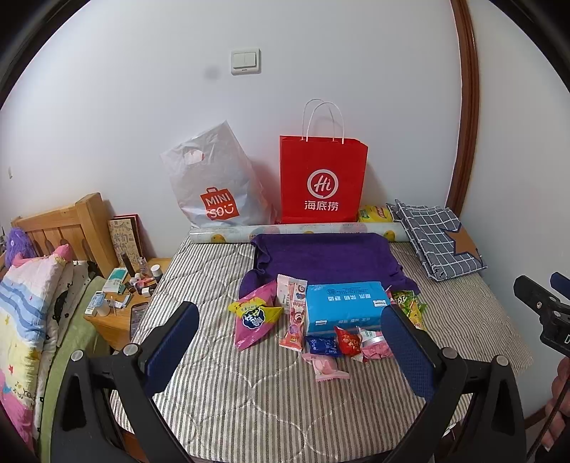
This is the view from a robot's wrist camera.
Input: If you measured from the camera, how much farther would the surface at (x=455, y=207) be than the surface at (x=253, y=382)?
Output: 16.5 inches.
Input: If you measured from the camera, how much farther would the surface at (x=286, y=236) be than the surface at (x=242, y=388)?
Output: 12.1 inches.
Input: If you measured from the camera, how much farther would the surface at (x=453, y=145) be than the surface at (x=268, y=391)?
Output: 13.2 inches.
